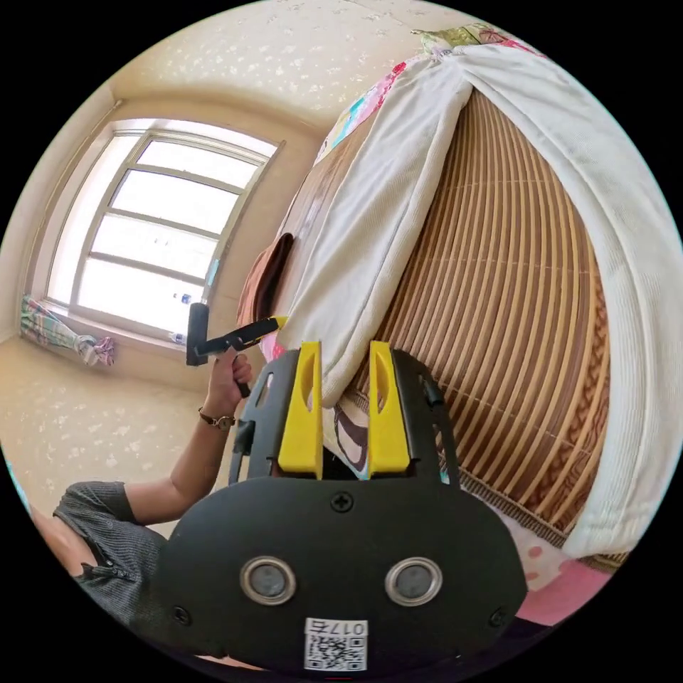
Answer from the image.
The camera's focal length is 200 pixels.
Prompt: what is distance of the spot at pixel (259,365) to the camera
Response: 154.6 cm

Prompt: Taking depth into account, what's the distance between the spot at pixel (504,314) and the spot at pixel (483,203)?
Response: 9.4 cm

Prompt: In this image, which is closer: the spot at pixel (268,181) or the spot at pixel (444,273)?
Response: the spot at pixel (444,273)

Prompt: farther from camera: the spot at pixel (220,239) or the spot at pixel (504,314)?
Response: the spot at pixel (220,239)

Prompt: Depth to the spot at pixel (483,203), please.
Response: 10.7 cm

Prompt: How far is the spot at pixel (177,237) from me, looking through this camera?
Response: 103.1 cm

